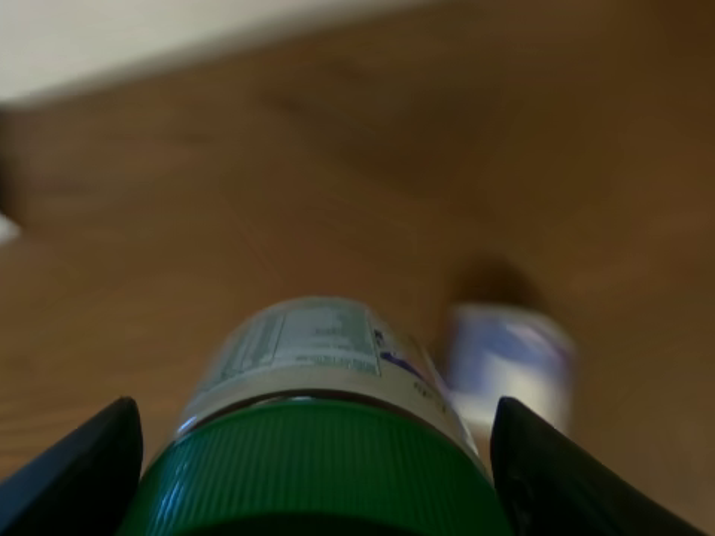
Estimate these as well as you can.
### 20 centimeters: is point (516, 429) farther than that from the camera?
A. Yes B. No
B

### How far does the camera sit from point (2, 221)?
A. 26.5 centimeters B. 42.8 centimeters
B

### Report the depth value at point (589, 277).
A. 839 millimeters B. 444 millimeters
B

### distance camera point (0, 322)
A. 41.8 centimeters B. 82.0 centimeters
A

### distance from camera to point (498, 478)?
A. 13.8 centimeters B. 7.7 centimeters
B

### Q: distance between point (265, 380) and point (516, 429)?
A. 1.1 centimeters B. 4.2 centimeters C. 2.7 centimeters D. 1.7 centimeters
B

